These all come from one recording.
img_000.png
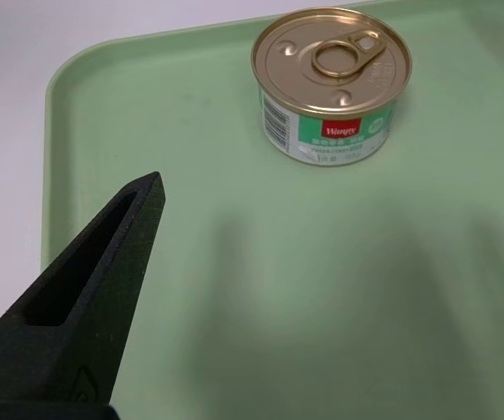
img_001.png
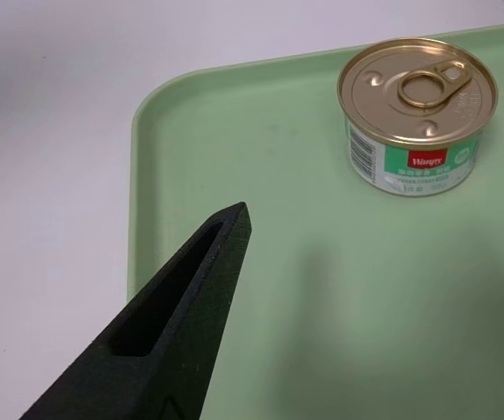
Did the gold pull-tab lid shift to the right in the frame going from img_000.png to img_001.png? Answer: yes
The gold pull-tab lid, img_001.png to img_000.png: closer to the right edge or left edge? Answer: left edge
